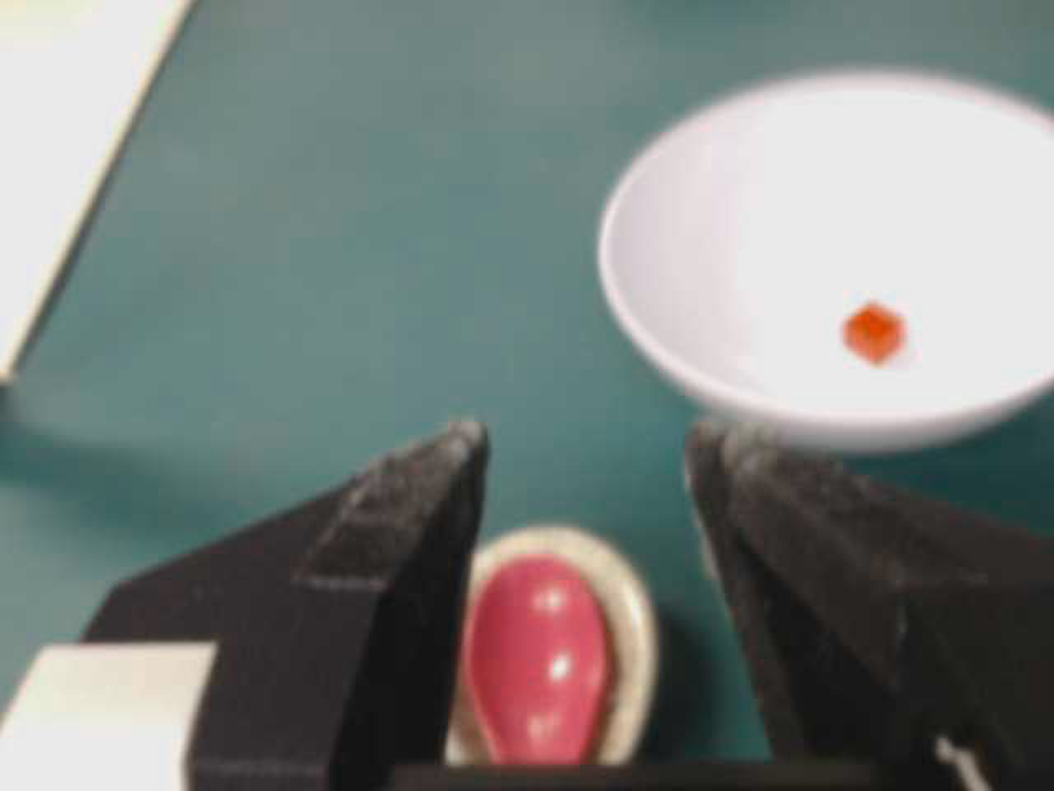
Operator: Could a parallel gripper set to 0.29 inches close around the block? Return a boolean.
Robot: False
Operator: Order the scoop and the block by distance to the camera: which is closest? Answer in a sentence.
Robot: The nearer to the camera, of the scoop and the block, is the scoop.
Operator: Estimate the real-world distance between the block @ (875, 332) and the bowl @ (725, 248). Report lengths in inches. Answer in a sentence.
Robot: Taking depth into account, the block and the bowl are 2.6 inches apart.
